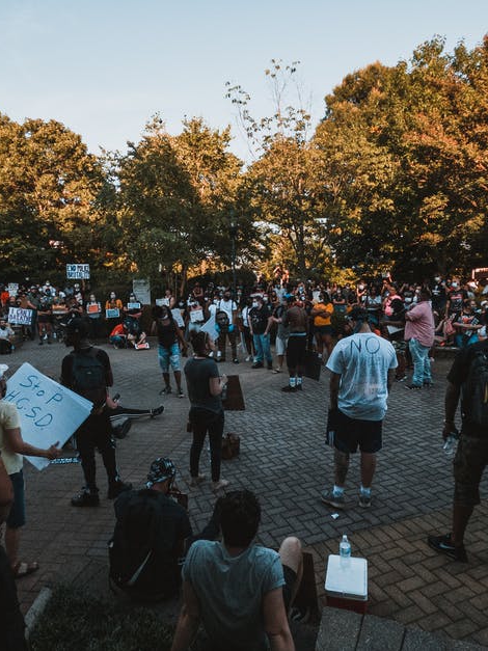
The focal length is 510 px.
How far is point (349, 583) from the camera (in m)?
3.324
